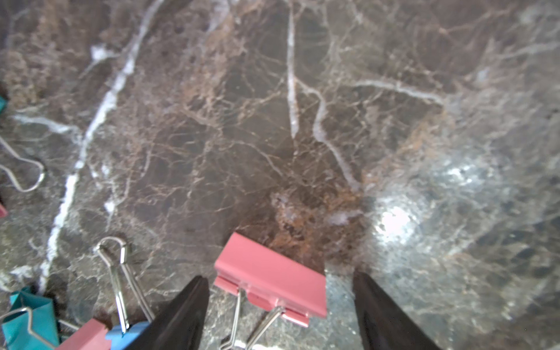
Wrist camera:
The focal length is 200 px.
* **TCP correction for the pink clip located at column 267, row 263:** 0.6 cm to the left / 1.2 cm up.
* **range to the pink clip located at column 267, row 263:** 9.2 cm.
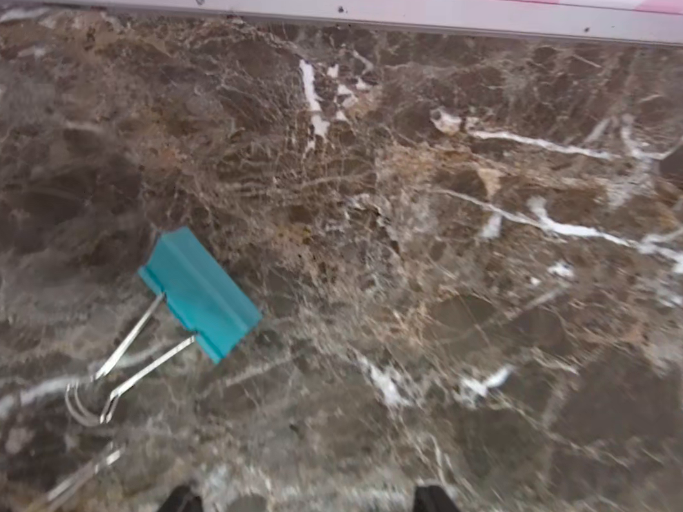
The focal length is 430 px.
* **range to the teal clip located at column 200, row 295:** 17.9 cm.
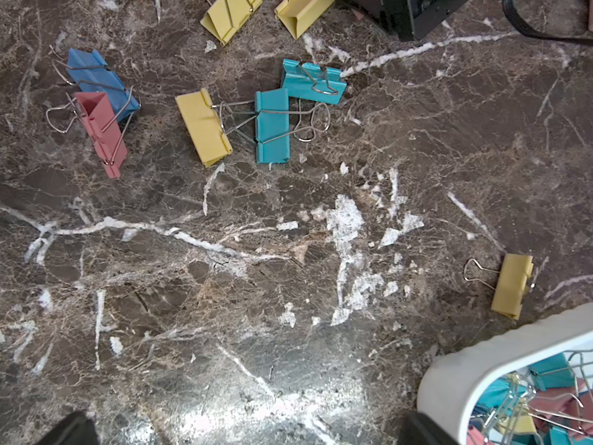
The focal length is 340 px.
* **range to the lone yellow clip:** 29.2 cm.
